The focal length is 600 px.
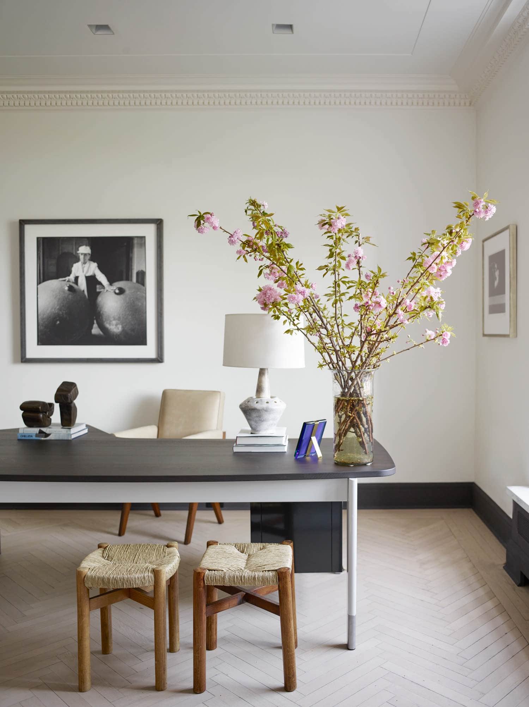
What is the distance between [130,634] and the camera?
107 inches

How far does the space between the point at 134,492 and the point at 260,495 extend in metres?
0.52

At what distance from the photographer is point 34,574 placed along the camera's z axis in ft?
11.1

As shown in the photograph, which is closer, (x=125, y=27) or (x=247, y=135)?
(x=125, y=27)

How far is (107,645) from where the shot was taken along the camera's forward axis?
253 cm

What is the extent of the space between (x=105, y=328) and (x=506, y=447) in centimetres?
300

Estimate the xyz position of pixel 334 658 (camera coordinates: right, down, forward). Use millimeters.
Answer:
(294, 1282, 2508)

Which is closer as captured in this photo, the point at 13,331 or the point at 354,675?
the point at 354,675

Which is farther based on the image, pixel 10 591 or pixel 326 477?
pixel 10 591

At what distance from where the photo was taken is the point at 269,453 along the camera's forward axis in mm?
2846

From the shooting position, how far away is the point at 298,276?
240 cm

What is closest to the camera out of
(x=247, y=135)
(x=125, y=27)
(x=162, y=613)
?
(x=162, y=613)

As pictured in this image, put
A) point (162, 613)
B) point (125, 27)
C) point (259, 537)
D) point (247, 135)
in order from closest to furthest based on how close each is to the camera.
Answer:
point (162, 613) < point (259, 537) < point (125, 27) < point (247, 135)

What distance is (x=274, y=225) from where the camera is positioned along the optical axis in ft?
8.00

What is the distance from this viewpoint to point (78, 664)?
2281 mm

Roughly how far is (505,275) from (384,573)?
198 centimetres

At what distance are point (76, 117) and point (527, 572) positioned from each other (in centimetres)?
435

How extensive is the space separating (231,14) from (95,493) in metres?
2.85

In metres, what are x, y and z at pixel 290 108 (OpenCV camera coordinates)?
(0.20, -1.87, 4.57)

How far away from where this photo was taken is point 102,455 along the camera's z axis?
2768 millimetres

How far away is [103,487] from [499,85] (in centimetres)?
356

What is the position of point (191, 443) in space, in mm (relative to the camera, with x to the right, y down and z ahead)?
(-384, 471, 3141)

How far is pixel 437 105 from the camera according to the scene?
4520 mm
